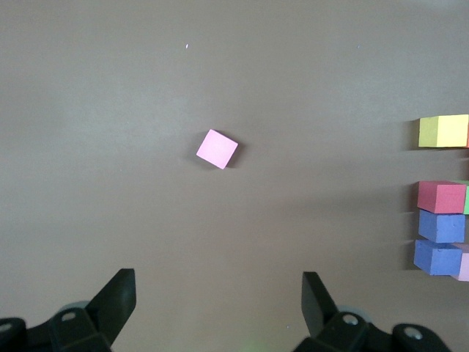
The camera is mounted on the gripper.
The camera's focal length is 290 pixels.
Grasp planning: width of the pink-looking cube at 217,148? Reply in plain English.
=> That'd be about 6.3 cm.
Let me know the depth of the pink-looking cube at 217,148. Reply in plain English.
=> Close to 56.9 cm.
